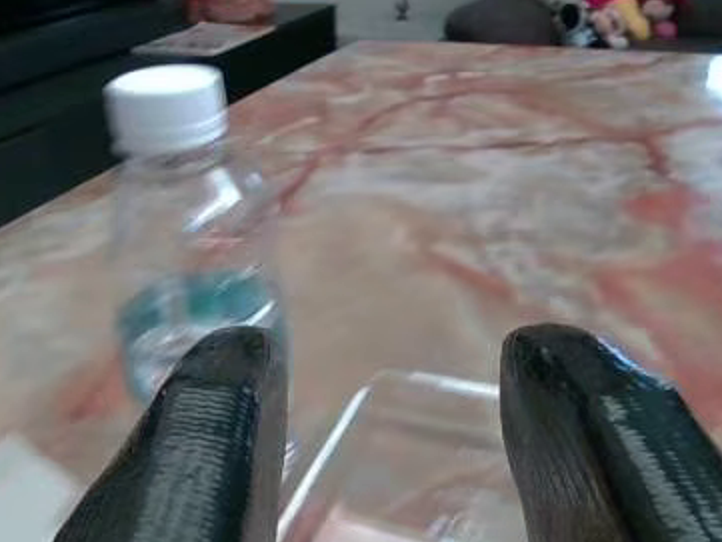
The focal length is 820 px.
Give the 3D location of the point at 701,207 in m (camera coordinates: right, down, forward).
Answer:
(0.188, -0.035, 0.455)

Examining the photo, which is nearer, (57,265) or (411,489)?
(411,489)

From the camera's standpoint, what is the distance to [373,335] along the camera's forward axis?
34.6cm

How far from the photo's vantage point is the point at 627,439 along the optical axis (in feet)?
0.23

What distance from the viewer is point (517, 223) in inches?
17.49

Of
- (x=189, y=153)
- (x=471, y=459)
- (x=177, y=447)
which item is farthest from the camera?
(x=471, y=459)

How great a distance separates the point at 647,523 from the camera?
0.06 meters

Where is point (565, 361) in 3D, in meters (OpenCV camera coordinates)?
(0.020, 0.009, 0.082)

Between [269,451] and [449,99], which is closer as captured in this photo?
[269,451]

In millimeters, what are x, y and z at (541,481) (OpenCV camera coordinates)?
(19, 23, 88)

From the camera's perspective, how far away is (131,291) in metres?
0.22

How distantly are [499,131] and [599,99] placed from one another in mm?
116

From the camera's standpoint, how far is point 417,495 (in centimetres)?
26.0

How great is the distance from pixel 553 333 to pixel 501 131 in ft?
1.69

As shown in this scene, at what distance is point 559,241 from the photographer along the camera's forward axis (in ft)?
1.38

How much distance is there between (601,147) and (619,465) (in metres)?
0.51

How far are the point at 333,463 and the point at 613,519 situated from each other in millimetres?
216

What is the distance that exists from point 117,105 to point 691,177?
1.279 ft

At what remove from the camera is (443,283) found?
0.39 m

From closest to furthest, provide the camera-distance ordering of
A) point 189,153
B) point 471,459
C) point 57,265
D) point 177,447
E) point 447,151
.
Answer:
point 177,447 → point 189,153 → point 471,459 → point 57,265 → point 447,151

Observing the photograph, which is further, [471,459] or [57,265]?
[57,265]

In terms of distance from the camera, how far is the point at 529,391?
89mm
